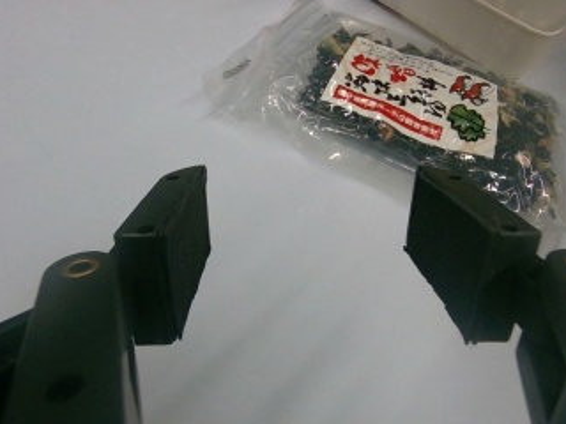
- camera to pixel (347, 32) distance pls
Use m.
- 0.330 m
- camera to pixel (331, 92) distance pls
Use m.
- 0.269 m
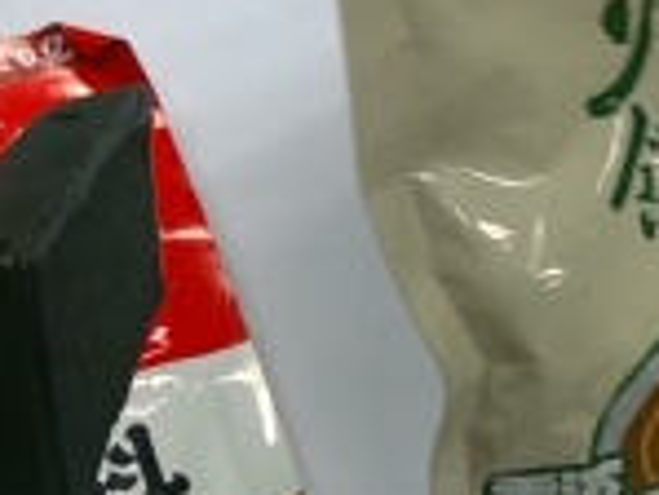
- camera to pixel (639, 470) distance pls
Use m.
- 0.164 m
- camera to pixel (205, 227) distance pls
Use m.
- 0.219 m
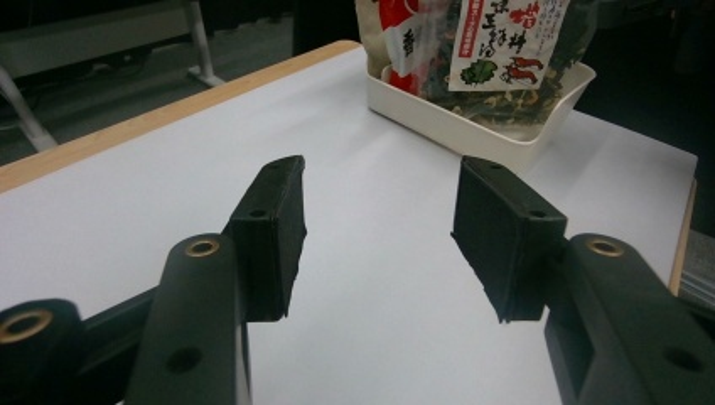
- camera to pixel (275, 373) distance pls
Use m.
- 0.237 m
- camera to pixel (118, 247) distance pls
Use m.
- 0.300 m
